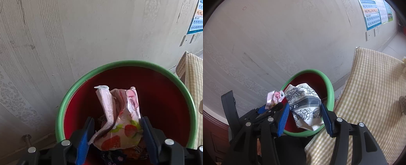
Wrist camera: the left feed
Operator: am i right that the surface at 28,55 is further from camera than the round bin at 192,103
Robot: yes
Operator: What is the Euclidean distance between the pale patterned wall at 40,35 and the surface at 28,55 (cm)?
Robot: 5.7cm
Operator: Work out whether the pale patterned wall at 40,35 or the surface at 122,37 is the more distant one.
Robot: the surface at 122,37
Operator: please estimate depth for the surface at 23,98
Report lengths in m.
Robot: 0.319m
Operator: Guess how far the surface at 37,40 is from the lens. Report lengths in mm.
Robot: 240mm
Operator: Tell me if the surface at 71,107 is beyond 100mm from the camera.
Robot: yes
